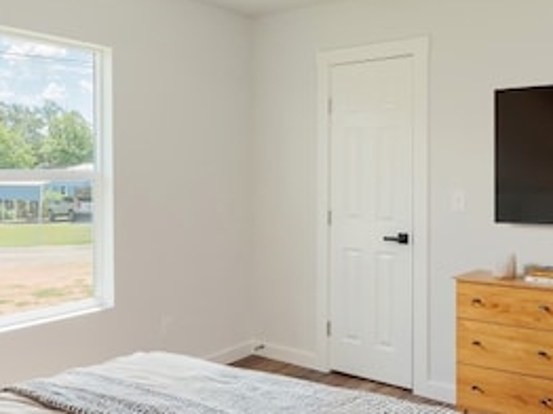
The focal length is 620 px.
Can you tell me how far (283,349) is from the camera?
4678 mm

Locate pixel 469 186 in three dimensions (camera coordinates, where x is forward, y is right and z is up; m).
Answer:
(3.64, 1.17, 0.13)

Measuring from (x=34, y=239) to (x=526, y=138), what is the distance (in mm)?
2816

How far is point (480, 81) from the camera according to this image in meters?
3.57

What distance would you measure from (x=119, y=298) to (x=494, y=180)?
7.74 feet

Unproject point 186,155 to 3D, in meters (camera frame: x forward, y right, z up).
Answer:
(4.26, -0.60, 0.36)

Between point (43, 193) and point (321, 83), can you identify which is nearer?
point (43, 193)

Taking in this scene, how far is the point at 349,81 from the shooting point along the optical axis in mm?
4190

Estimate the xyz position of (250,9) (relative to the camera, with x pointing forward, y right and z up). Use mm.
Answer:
(4461, -181, 1446)

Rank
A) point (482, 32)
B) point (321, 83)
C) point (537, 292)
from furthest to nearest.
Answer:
point (321, 83) → point (482, 32) → point (537, 292)

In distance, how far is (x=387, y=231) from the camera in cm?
406

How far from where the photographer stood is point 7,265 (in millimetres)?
3476

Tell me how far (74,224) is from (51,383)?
1.75 m

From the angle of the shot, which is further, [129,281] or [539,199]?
[129,281]

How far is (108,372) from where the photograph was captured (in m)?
2.28

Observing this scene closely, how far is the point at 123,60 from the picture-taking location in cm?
382

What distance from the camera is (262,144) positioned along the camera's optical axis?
4.74 metres

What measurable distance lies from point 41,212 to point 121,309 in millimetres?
761

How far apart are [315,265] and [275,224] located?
46 cm

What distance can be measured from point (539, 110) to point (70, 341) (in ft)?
9.60

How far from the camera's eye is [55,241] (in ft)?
12.1

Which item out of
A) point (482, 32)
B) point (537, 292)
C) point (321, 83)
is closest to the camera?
point (537, 292)

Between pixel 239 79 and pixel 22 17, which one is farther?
pixel 239 79
